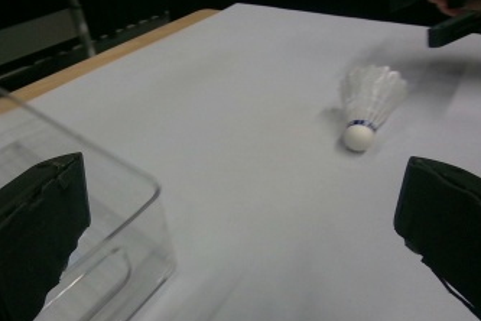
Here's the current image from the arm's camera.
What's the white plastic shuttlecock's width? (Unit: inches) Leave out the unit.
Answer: 1.8
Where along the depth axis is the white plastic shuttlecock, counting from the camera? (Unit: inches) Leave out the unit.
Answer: 11.7
